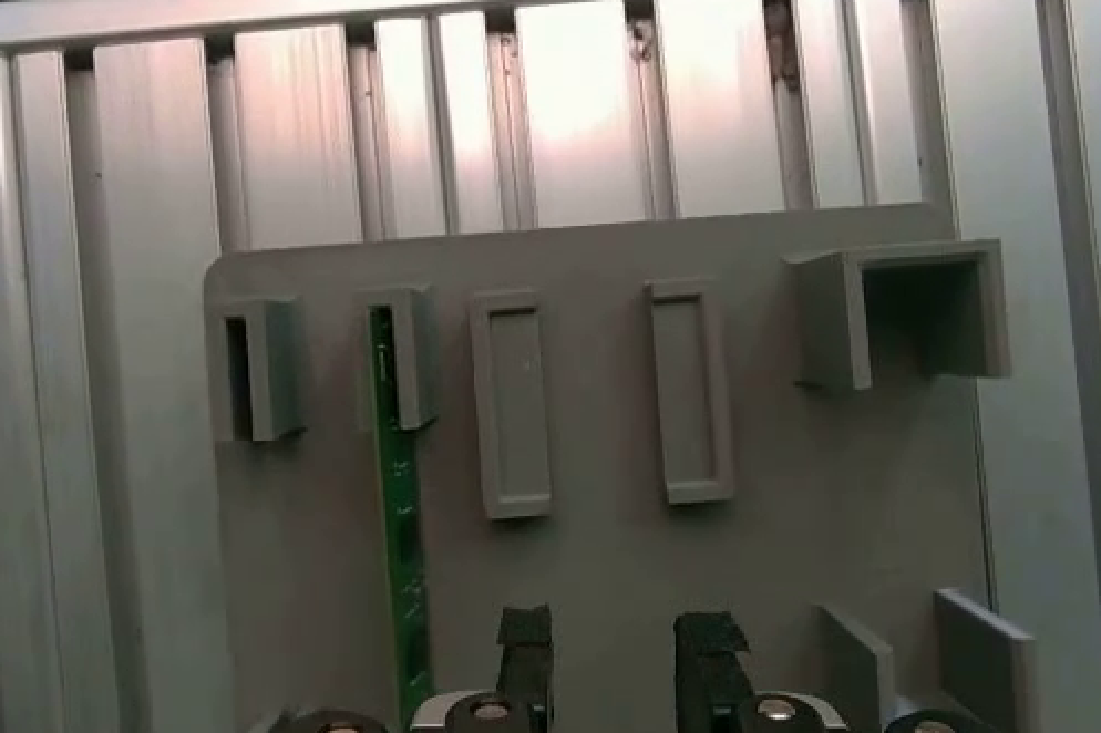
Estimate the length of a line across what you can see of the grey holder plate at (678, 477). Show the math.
Physical span ≈ 20.7 cm
Opposite edges: (226, 555), (979, 500)
Apparent span = √((979 − 226)² + (555 − 500)²) = 755 px
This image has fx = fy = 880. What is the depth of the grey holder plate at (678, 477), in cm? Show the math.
Depth = focal length × physical span ÷ apparent span = 880 × 20.7 ÷ 755 = 24.1 cm
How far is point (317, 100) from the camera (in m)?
0.246
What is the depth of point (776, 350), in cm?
24.0
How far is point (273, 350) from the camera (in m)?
0.220
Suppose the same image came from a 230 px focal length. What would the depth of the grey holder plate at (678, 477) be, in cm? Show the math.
Depth = focal length × physical span ÷ apparent span = 230 × 20.7 ÷ 755 = 6.3 cm
